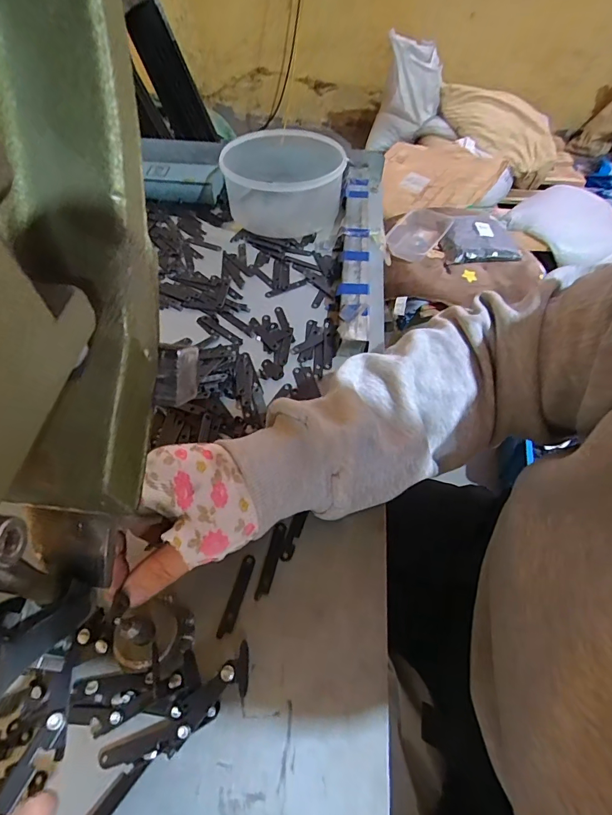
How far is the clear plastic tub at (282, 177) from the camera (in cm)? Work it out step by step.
Edges: (218, 162), (347, 162)
Physical size ≈ 16.6 cm
Size in pixels = 347 − 218 = 129 px
Focal length ≈ 420 px
Depth = focal length × physical size / size in pixels = 420 × 16.6 / 129 = 54.0 cm
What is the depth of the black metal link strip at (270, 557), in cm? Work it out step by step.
Edges: (281, 522), (259, 600)
Physical size ≈ 5.7 cm
Size in pixels = √((281 − 259)² + (600 − 522)²) = 81 px
Depth = focal length × physical size / size in pixels = 420 × 5.7 / 81 = 29.6 cm
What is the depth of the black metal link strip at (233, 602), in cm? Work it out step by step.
Edges: (252, 555), (221, 638)
Physical size ≈ 6.0 cm
Size in pixels = √((252 − 221)² + (638 − 555)²) = 89 px
Depth = focal length × physical size / size in pixels = 420 × 6.0 / 89 = 28.3 cm
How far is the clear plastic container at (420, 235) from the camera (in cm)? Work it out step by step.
Edges: (439, 211), (396, 258)
Physical size ≈ 15.3 cm
Size in pixels = √((439 − 396)² + (258 − 211)²) = 64 px
Depth = focal length × physical size / size in pixels = 420 × 15.3 / 64 = 100.4 cm
